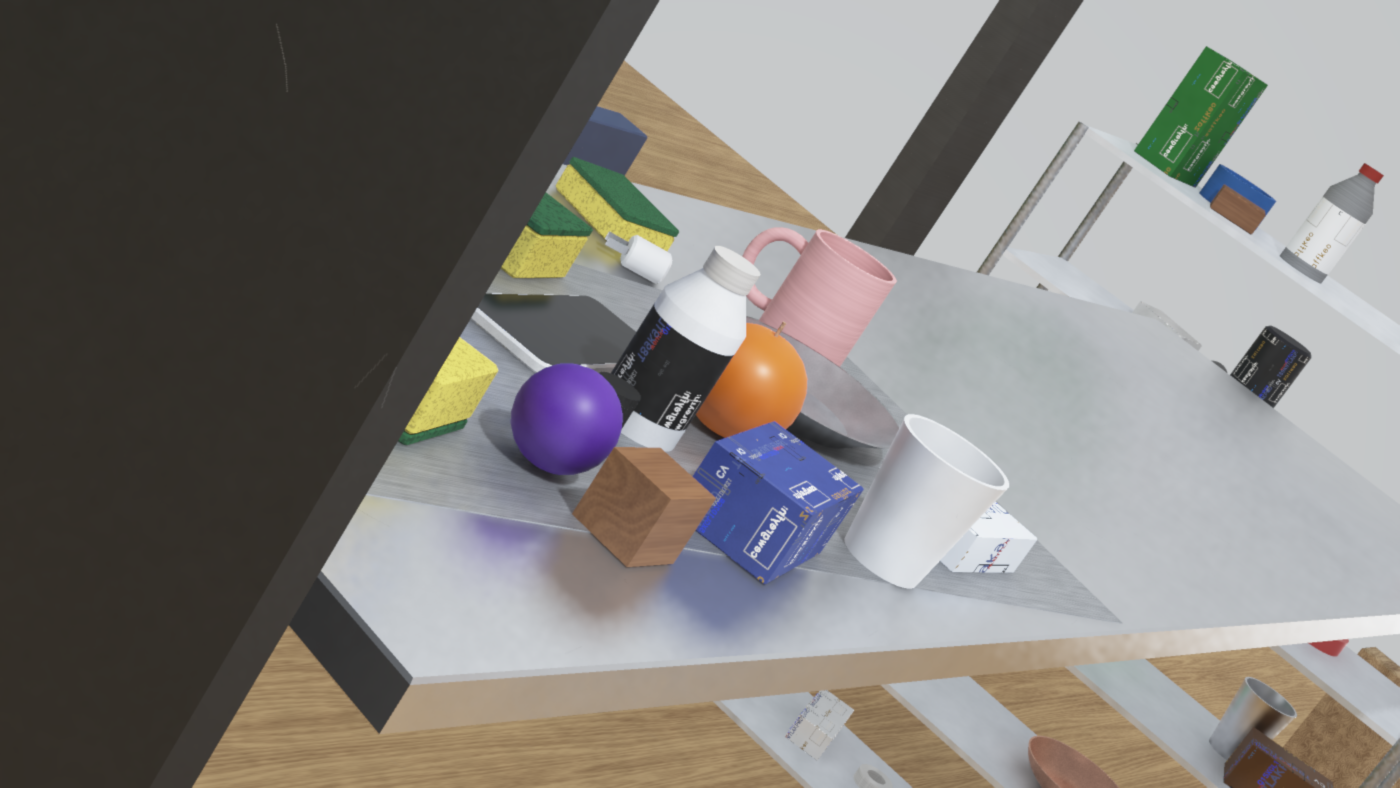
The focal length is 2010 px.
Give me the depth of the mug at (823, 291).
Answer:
142.2cm from the camera.
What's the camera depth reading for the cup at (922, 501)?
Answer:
Maybe 114.6cm.
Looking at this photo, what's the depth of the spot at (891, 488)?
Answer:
115.6cm.
